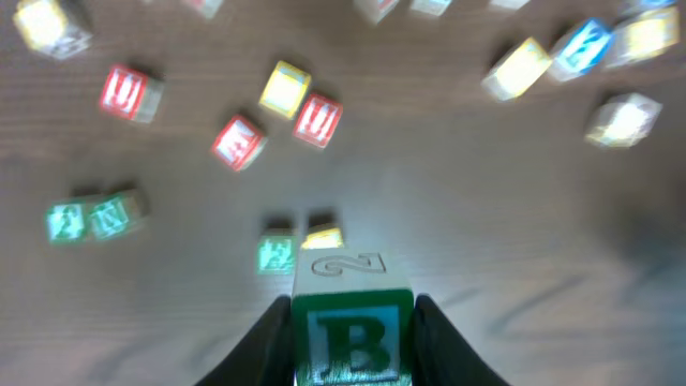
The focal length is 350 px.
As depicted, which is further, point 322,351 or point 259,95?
point 259,95

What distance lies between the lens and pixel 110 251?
32.7cm

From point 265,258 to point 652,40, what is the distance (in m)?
0.381

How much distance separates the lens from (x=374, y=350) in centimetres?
7.9

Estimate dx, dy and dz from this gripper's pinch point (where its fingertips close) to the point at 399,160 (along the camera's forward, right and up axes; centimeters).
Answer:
(23.3, 5.1, 6.5)

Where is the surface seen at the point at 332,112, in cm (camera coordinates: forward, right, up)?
(29.2, -1.1, 6.8)

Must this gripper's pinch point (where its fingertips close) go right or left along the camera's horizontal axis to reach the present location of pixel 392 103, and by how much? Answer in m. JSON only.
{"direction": "right", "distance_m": 0.044}

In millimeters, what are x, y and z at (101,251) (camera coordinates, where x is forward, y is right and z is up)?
(327, -232, -55)

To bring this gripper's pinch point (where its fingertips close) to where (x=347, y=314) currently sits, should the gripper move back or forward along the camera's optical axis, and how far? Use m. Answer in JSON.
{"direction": "back", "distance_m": 0.017}

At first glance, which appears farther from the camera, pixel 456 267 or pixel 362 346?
pixel 456 267

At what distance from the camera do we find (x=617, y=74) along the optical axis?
32.8 centimetres

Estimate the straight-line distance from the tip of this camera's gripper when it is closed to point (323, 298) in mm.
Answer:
21

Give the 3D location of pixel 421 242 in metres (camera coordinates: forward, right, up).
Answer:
(0.339, 0.074, -0.048)

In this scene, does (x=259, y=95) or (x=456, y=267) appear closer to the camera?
(x=259, y=95)

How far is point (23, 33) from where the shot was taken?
0.994 ft

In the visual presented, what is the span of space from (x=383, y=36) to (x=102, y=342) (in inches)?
15.61

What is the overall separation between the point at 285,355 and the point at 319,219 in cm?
25.2

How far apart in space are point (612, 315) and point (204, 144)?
1.449 feet

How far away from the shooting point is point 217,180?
0.324 m

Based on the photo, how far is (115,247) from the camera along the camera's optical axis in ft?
1.073

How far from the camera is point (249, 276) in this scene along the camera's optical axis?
0.335m

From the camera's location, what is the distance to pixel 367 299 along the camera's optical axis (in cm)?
7.8

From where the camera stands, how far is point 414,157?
329 millimetres

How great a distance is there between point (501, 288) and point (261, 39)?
331 mm

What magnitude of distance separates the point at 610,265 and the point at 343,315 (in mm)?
384
